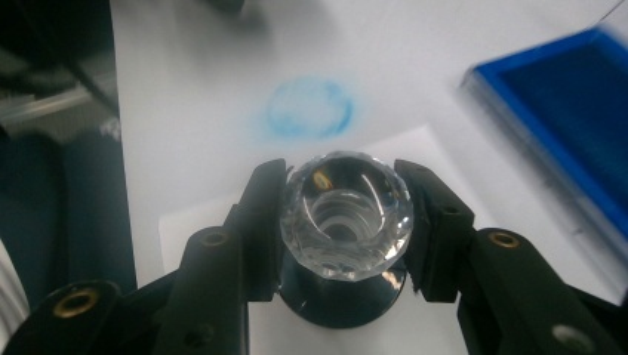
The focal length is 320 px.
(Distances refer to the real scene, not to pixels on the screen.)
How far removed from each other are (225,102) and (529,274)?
0.17m

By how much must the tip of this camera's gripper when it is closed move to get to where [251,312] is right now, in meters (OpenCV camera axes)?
(-0.035, 0.049, 0.020)

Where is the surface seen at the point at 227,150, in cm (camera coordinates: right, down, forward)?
(-4.6, -1.5, 17.3)

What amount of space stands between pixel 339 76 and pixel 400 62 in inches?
1.54

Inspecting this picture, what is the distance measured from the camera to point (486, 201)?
0.15 metres

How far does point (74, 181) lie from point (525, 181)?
25.3cm

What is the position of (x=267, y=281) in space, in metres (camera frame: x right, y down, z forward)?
(-0.011, 0.025, 0.077)

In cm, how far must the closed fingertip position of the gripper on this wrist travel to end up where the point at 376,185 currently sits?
2.7

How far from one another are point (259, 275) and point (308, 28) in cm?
18.9

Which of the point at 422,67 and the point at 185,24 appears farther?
the point at 185,24

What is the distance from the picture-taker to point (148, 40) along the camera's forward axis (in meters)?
0.22

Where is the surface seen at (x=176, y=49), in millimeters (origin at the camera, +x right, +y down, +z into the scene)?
(-91, -86, 215)

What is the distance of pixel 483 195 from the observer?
0.15 meters

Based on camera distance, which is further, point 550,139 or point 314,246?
point 550,139

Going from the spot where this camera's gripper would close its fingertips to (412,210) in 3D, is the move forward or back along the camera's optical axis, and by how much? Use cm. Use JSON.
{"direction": "back", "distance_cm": 2.8}

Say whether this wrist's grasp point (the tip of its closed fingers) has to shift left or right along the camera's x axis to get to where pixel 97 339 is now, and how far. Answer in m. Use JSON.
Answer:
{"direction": "left", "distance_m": 0.042}

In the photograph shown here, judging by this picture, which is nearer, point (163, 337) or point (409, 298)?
point (163, 337)

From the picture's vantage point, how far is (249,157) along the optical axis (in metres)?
0.17

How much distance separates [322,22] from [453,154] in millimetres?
128

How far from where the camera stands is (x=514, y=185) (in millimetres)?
156

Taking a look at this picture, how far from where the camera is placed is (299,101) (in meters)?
0.19

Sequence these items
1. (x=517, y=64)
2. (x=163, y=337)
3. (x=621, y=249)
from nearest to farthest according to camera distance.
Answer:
1. (x=163, y=337)
2. (x=621, y=249)
3. (x=517, y=64)

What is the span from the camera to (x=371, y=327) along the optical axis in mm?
127

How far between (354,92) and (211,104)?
85 millimetres

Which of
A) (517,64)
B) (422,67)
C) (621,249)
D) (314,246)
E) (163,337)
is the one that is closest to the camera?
(163,337)

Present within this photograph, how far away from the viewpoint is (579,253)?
13.9 centimetres

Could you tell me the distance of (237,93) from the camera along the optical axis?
19.3cm
